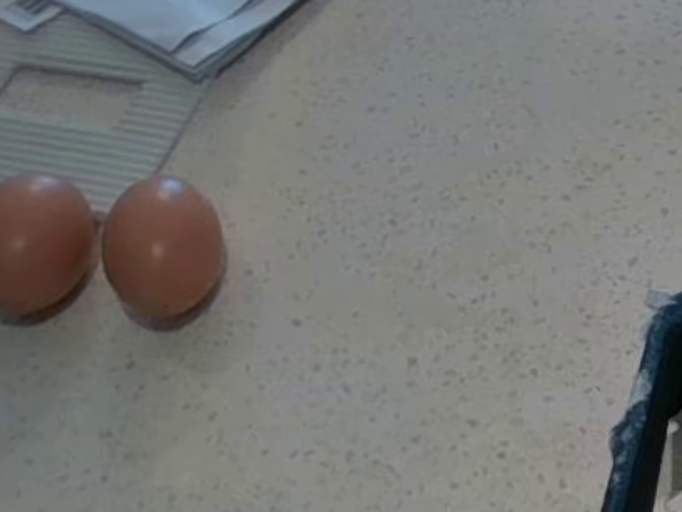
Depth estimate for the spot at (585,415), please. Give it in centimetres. Its depth is about 38.1 cm.
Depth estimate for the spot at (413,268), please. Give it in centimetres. Its depth is about 44.3 cm.
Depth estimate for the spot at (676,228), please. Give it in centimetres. Its depth is about 42.0 cm.
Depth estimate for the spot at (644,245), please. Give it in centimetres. Its depth is about 41.9 cm.
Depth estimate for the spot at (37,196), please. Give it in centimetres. Its depth is about 46.9 cm.
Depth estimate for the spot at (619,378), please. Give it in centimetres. Its depth is about 38.6 cm.
